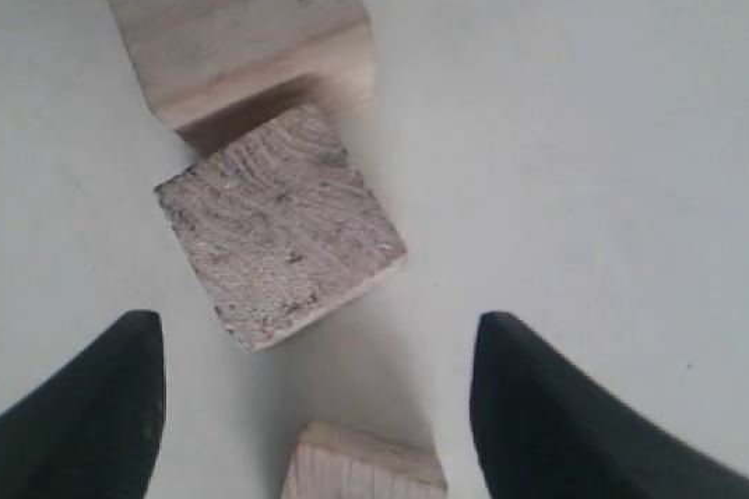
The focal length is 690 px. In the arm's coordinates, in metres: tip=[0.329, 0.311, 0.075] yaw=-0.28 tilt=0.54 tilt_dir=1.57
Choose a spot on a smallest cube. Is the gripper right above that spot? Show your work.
Smallest cube: pixel (285, 235)
Going straight down, the gripper lands at: (359, 321)
Gap right in the picture ≈ -0.015 m
Gap up in the picture ≈ 0.023 m
Picture right, in the arm's axes = (cos(yaw), sin(yaw)) = (cos(-0.28), sin(-0.28)) = (0.961, -0.276)
Picture up, in the arm's axes = (-sin(yaw), cos(yaw)) = (0.276, 0.961)
Move = gap right * picture right + gap up * picture up = -0.015 * (0.961, -0.276) + 0.023 * (0.276, 0.961) = (-0.008, 0.026) m
Target = tip + move = (0.329, 0.311) + (-0.008, 0.026) = (0.321, 0.337) m
Length of the move = sqrt((-0.008)^2 + 0.026^2) = 0.027 m
Lined up (within 0.02 m)? 0.027 >= 0.02, so no
